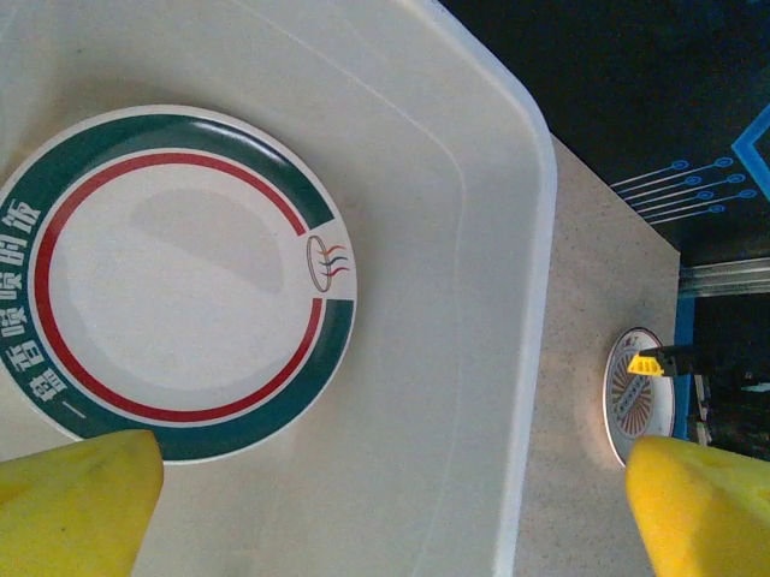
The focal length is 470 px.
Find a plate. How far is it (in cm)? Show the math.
Pixel: (177, 267)
Edges: (178, 107), (178, 460)
Span in the image = 460 − 107 = 353 px
Actual span ≈ 17.7 cm
Depth = focal length × actual span ÷ span in the image = 470 × 17.7 ÷ 353 = 23.6 cm
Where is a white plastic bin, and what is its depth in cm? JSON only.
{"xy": [397, 477], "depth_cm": 23.5}
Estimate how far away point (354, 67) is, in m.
0.215
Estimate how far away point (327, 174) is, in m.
0.300
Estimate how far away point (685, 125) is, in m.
0.495
